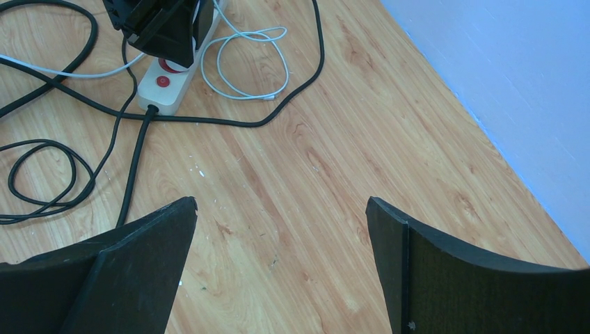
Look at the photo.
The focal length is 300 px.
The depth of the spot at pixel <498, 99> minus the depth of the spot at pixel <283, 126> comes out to 0.086 meters.
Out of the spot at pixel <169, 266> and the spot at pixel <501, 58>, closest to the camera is the spot at pixel <169, 266>.
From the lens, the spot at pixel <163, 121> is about 0.379 meters away.
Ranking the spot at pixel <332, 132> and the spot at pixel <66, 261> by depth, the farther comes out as the spot at pixel <332, 132>.
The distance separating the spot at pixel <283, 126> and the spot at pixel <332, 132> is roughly 0.076 meters.
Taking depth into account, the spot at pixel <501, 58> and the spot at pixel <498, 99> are 0.067 meters apart.
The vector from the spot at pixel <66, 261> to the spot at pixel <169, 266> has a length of 0.052 meters.
